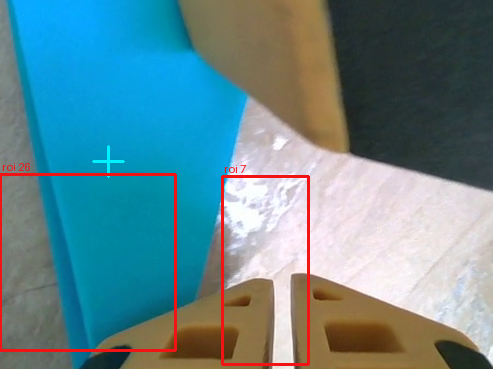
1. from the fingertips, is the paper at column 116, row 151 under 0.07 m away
Yes
